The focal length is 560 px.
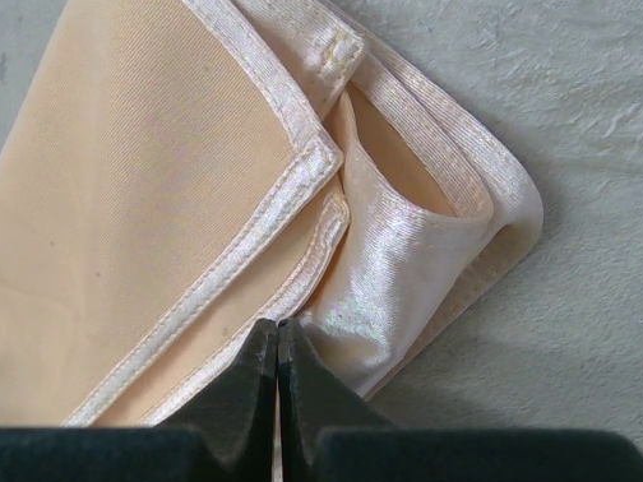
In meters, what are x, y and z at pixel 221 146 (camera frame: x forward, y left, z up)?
(0.154, 0.028, 0.026)

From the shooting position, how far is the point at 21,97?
0.202m

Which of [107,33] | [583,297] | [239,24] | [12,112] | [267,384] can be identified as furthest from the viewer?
[12,112]

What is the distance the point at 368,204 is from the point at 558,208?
40 millimetres

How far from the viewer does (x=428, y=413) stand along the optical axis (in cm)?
13.7

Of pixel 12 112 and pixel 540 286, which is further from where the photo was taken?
pixel 12 112

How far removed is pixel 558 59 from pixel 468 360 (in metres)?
0.068

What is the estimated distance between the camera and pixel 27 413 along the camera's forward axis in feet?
0.661

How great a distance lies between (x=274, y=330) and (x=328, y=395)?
4.3cm

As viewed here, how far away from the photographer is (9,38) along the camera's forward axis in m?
0.203

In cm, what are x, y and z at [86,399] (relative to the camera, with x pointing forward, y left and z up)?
(18.3, 8.2, -5.5)

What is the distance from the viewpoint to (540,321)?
124mm

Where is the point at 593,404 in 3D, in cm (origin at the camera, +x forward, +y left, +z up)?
(12.0, -5.8, -3.5)

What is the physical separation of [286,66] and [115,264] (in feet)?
0.272

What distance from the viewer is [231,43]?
0.469 feet

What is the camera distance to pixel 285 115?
0.139 metres

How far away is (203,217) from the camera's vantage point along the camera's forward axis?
0.517 ft

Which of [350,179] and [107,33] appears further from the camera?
[107,33]

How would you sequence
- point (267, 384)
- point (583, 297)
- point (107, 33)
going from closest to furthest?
1. point (267, 384)
2. point (583, 297)
3. point (107, 33)

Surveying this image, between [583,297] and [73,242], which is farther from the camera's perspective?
[73,242]

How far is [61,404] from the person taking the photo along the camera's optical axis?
19.1cm

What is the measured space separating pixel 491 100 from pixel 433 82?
0.014m

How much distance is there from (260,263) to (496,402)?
6.8 cm
